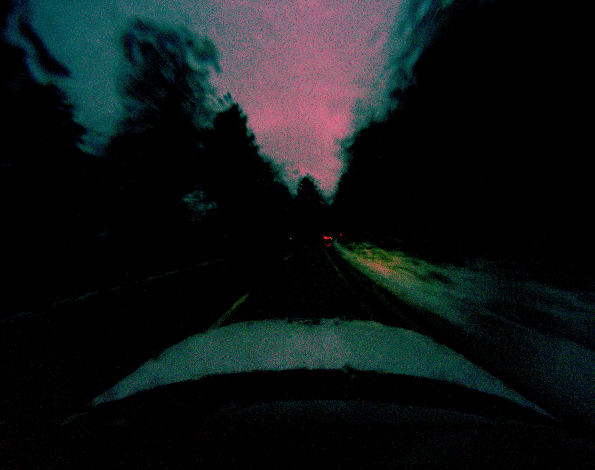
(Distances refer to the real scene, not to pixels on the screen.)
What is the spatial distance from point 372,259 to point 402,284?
14.7 feet

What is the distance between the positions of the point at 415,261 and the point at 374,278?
6.41 ft

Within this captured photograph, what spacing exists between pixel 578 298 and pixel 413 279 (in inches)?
154

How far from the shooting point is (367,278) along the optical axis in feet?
24.2

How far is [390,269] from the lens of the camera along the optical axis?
29.1 ft

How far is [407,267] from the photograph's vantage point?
25.6 feet

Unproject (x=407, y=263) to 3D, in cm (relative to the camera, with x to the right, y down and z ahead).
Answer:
(387, 108, 817)

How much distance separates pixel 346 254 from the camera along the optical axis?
17.4 m

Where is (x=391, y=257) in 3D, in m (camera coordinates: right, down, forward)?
(3.95, 1.02, 9.78)

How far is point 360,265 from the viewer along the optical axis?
1160 cm

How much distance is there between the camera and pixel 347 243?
2402cm

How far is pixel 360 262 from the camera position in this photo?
12503 millimetres

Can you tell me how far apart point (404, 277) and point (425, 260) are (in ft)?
2.84

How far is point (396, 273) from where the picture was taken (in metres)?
8.12

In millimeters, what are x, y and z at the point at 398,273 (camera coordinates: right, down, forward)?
(3484, 1427, 8007)

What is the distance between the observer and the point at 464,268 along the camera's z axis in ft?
18.2
